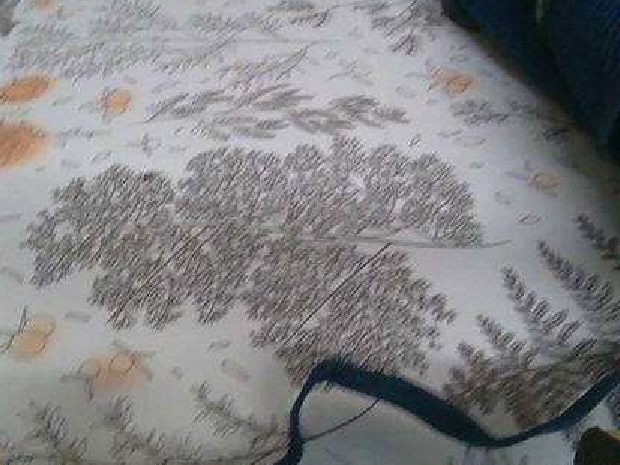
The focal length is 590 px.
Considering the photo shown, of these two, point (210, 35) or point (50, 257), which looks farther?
point (210, 35)

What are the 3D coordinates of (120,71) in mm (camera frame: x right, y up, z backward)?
(-87, 74, -264)

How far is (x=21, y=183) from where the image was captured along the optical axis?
21.6 centimetres

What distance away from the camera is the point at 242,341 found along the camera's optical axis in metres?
0.171

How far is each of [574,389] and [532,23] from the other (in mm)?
160

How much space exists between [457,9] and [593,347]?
0.193m

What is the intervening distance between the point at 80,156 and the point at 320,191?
0.096 metres

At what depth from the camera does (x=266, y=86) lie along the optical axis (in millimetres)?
256

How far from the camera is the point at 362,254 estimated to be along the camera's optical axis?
7.60 inches

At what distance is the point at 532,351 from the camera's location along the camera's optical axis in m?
0.169

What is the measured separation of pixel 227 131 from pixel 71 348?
10.7 centimetres

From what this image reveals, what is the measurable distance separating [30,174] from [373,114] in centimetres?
13.7

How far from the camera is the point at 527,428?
0.506 ft

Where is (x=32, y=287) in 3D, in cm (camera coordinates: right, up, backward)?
(-9.0, -1.8, -18.4)

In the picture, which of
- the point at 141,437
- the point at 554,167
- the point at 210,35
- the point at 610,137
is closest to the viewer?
the point at 141,437

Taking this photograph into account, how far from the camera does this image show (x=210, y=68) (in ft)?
0.871

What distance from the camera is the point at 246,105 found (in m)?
0.246

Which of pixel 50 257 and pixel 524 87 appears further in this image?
pixel 524 87

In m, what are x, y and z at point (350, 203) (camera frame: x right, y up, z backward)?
(0.014, 0.010, -0.209)

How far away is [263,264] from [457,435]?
0.078 meters

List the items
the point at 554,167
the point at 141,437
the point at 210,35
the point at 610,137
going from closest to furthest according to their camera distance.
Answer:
the point at 141,437 < the point at 610,137 < the point at 554,167 < the point at 210,35

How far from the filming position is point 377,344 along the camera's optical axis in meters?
0.171

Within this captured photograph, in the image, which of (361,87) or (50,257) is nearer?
(50,257)
